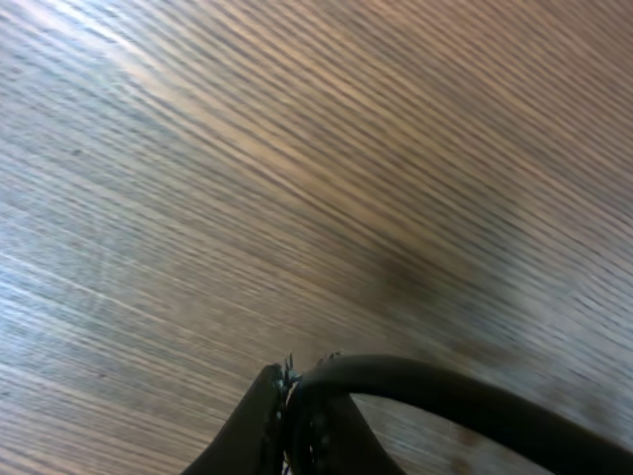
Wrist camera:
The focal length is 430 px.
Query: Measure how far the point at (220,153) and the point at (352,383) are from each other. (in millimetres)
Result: About 88 mm
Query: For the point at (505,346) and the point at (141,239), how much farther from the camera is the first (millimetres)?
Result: About 25 mm
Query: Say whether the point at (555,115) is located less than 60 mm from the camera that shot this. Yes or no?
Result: No
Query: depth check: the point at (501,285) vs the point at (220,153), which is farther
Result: The point at (501,285)
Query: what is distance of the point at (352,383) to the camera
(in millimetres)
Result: About 147 mm
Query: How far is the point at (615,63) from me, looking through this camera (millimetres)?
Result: About 133 mm
